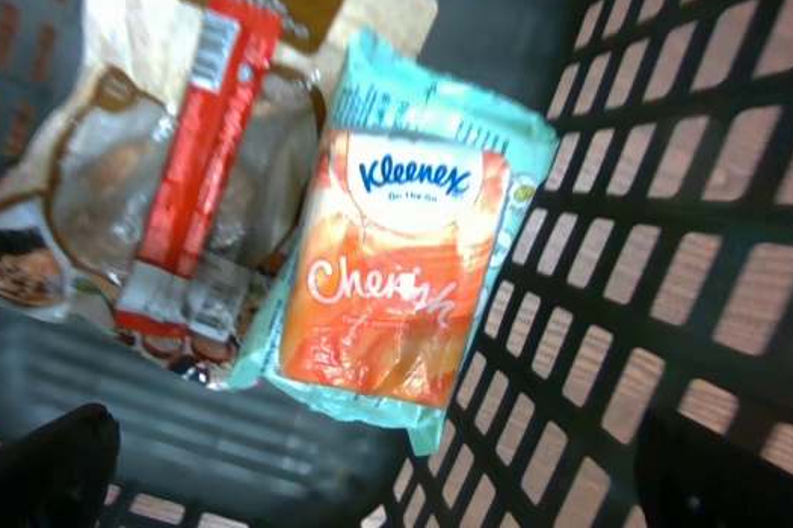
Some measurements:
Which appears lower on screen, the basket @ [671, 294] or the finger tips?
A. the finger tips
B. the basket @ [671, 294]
A.

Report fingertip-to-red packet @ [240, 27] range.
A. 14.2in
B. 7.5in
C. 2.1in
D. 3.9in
B.

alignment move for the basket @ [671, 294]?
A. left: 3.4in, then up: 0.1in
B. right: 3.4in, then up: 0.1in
B.

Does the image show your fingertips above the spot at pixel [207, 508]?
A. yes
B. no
A.

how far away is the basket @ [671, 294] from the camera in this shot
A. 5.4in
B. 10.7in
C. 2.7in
A.

